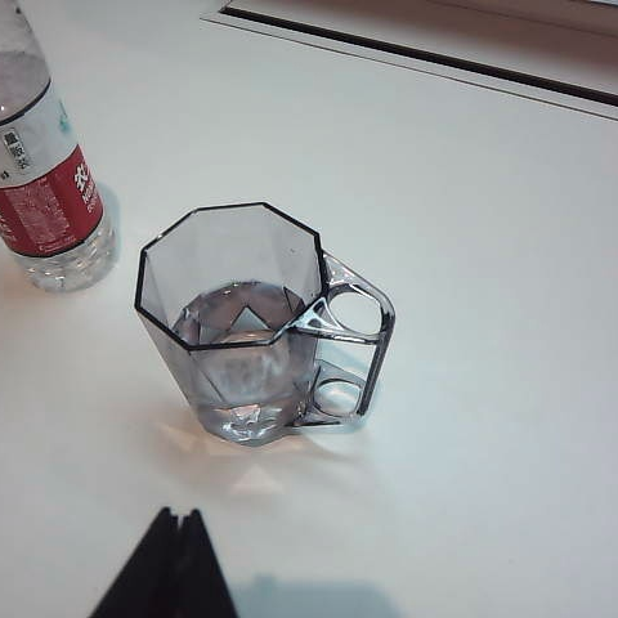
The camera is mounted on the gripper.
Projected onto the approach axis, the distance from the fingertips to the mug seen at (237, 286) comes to 0.193 metres.
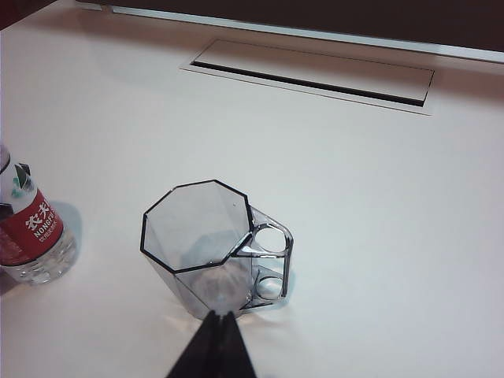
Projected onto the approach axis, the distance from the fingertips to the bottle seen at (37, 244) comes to 0.179 metres.
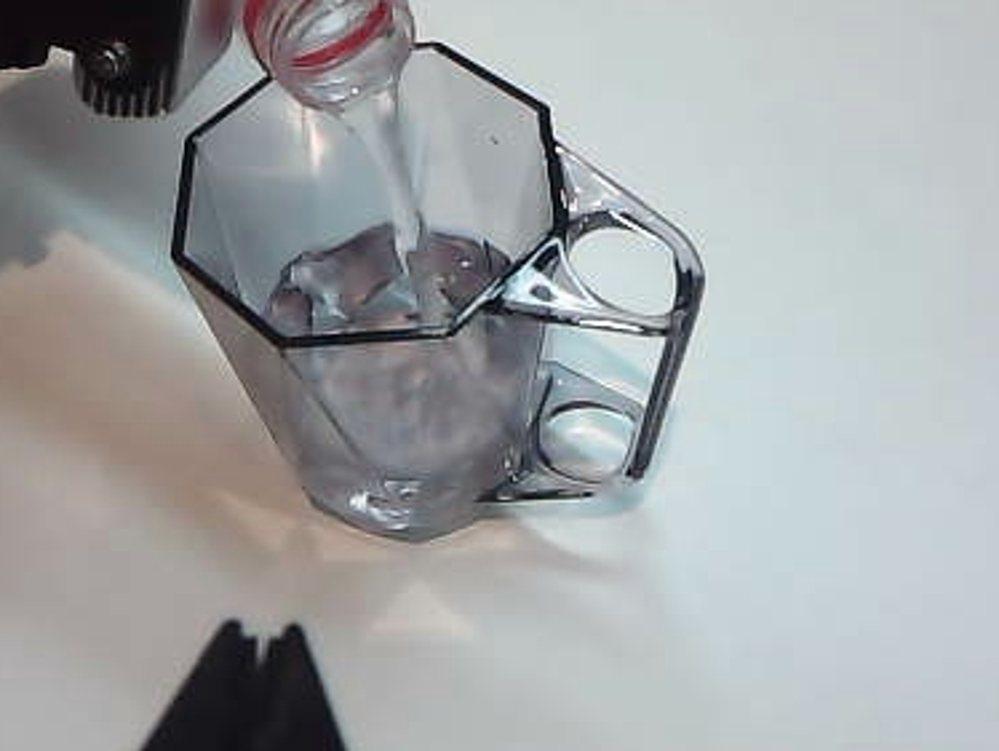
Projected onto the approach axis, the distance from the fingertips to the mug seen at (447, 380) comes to 0.127 metres.
